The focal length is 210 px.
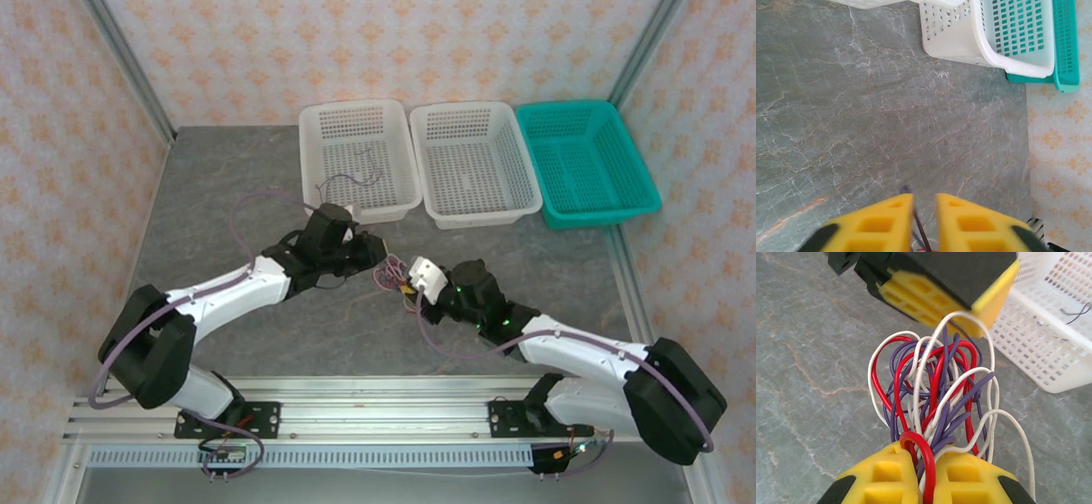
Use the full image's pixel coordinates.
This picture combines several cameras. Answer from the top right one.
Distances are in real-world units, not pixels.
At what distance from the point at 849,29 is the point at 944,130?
179 millimetres

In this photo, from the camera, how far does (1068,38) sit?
0.54 metres

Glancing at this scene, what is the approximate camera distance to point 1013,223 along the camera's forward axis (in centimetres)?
6.5

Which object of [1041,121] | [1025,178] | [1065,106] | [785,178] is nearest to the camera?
[785,178]

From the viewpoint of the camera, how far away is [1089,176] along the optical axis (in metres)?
0.54

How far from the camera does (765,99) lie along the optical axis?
0.515 ft

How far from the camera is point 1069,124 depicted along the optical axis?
563mm

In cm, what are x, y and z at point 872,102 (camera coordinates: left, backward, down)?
(5.3, -22.2, -2.6)

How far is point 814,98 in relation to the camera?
0.597 ft

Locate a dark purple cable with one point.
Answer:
[919,226]

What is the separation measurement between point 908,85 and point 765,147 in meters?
0.16

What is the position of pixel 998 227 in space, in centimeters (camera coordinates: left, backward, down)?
(-2.3, -6.2, 3.1)

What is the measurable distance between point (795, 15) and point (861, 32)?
0.06 metres

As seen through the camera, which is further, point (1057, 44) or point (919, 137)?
point (1057, 44)

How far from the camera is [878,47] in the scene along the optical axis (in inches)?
9.08

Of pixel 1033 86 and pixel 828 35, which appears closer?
pixel 828 35

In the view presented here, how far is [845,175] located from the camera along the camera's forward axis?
0.20 meters

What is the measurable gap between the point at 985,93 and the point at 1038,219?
46.9 centimetres
